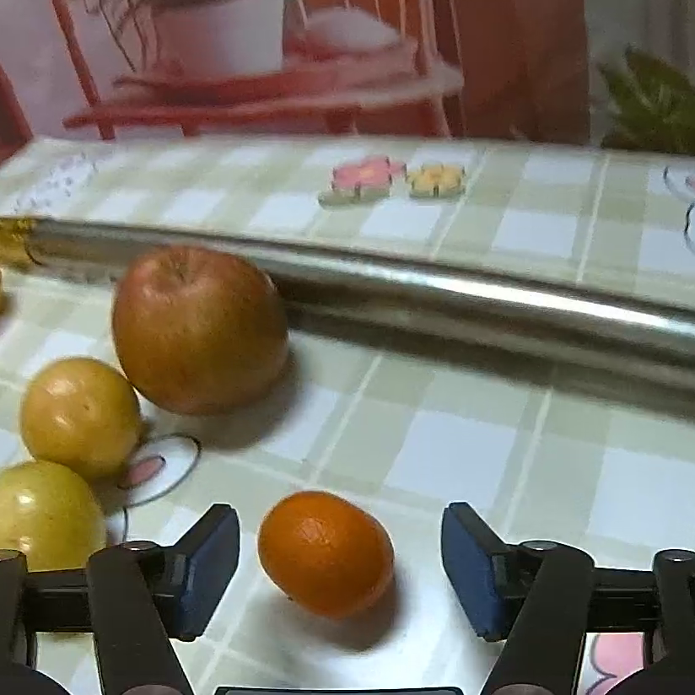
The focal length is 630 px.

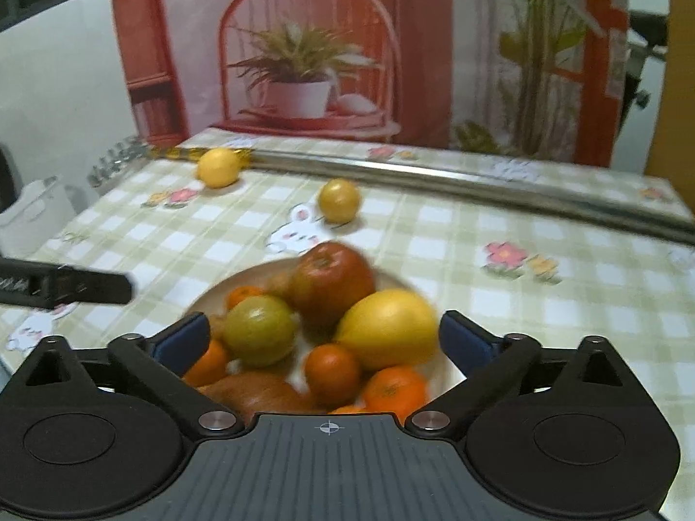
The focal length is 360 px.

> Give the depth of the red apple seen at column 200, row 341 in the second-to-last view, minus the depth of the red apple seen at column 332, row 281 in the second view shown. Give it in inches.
-1.3 in.
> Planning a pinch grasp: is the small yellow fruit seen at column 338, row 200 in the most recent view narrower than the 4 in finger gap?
Yes.
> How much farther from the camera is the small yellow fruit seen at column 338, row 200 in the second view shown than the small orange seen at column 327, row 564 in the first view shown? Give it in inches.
9.0 in.
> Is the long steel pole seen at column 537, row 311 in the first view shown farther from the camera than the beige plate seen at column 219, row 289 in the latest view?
No.
